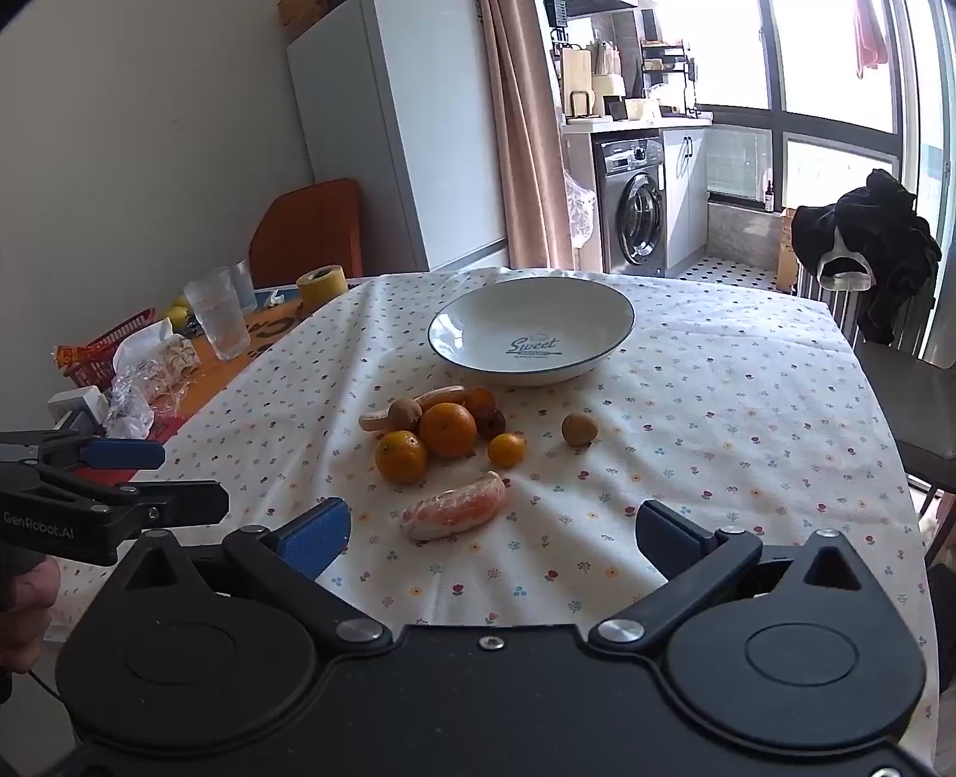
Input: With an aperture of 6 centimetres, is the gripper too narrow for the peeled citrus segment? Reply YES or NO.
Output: NO.
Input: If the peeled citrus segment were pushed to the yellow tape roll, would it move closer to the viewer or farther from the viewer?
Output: Farther.
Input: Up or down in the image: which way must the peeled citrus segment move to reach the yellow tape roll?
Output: Up.
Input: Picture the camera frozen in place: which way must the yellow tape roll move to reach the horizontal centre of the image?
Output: Right.
